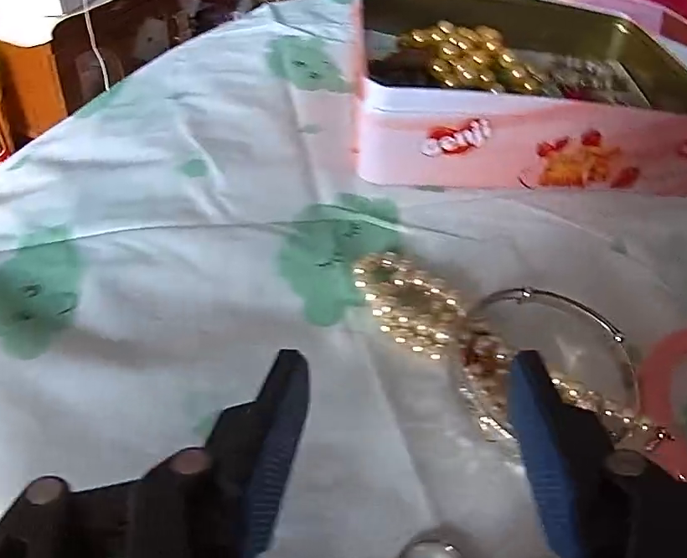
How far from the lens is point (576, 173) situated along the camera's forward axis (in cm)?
21.9

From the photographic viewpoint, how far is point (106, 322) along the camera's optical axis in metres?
0.158

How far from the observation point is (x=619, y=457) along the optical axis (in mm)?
73

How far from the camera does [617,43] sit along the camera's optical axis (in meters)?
0.305

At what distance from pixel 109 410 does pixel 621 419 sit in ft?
0.501

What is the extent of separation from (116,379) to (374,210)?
0.393ft

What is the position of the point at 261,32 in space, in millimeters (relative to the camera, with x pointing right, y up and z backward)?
(-56, 156, -302)

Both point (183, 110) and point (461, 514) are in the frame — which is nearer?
point (461, 514)

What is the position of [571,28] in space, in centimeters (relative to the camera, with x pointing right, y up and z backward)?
(15.7, 17.4, -30.3)

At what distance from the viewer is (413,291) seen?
0.575 ft

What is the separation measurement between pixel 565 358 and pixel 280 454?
0.113 m

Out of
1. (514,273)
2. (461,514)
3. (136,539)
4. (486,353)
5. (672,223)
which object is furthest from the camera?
(672,223)

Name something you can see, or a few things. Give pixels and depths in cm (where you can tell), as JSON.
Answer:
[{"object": "clear bangle", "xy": [555, 323]}, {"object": "table", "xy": [132, 240], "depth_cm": 18.3}]

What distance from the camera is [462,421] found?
148mm

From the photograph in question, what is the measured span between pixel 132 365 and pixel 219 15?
1.558m

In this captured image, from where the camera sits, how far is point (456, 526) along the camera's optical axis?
4.95 inches

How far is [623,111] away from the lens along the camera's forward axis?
19.2 centimetres

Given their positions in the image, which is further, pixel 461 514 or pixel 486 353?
pixel 486 353
